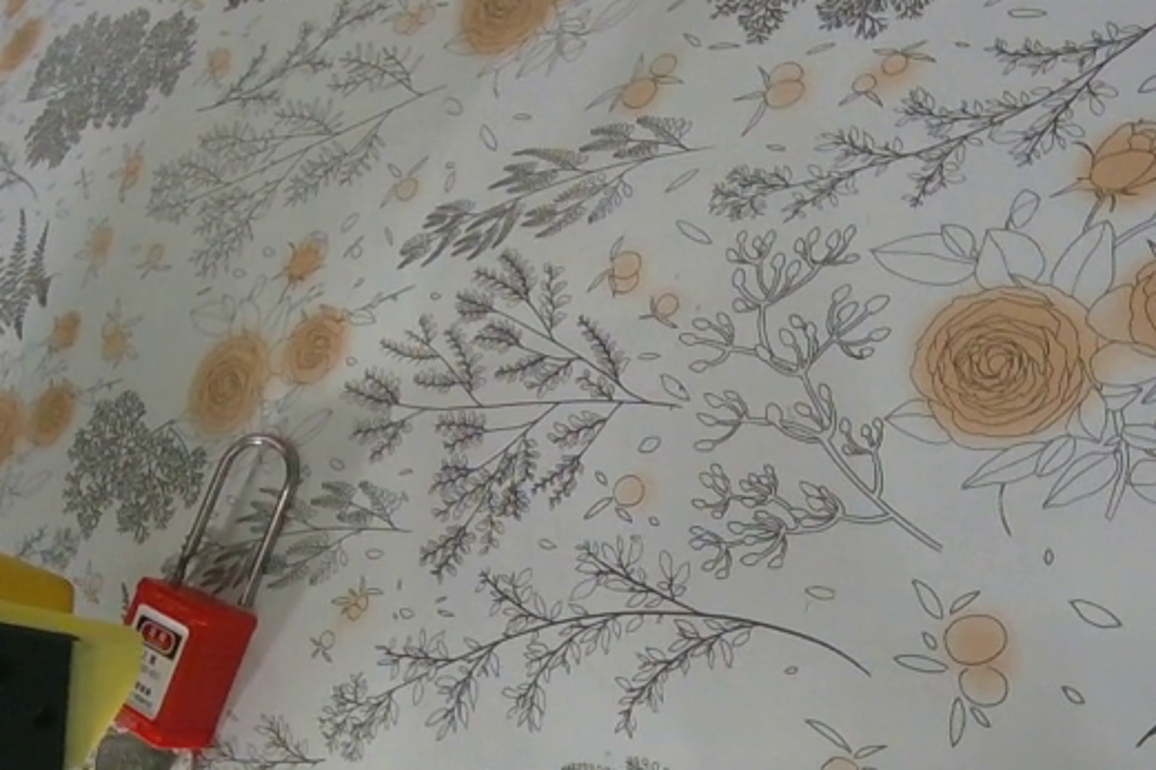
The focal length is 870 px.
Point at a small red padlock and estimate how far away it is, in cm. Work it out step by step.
Position in the image: (196, 633)
Endpoints: (145, 739), (260, 436)
Apparent size = √((260 - 145)² + (739 - 436)²) = 324 px
True size ≈ 10.6 cm
Depth = focal length · true size / apparent size = 870 · 10.6 / 324 = 28.5 cm
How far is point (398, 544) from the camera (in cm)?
26.7
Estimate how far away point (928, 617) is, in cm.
19.6
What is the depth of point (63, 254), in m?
0.396
